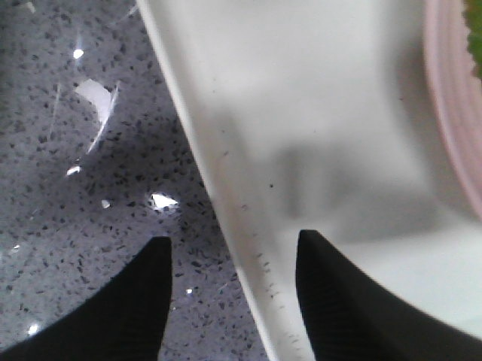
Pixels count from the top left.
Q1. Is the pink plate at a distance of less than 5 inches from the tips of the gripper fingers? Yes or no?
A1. yes

